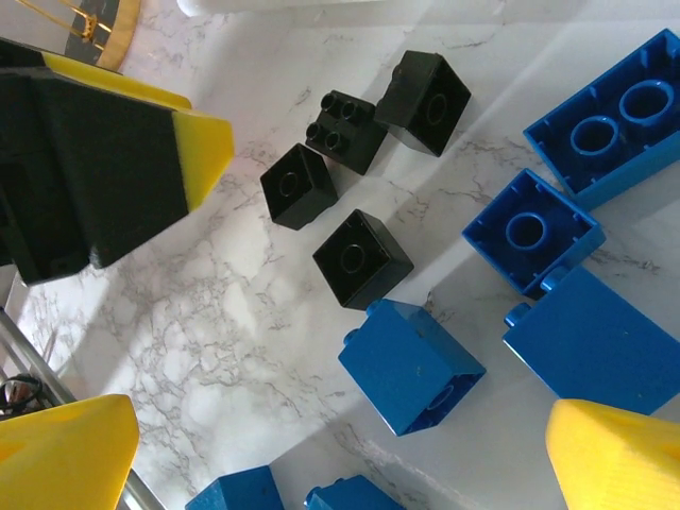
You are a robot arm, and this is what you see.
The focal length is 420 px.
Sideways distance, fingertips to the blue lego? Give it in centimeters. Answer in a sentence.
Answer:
The off-center distance of the blue lego from the gripper centerline is 2.4 cm right.
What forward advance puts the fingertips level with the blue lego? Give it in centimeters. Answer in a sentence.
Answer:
Measured along the approach axis, the fingertips are short of the blue lego by 4.7 cm.
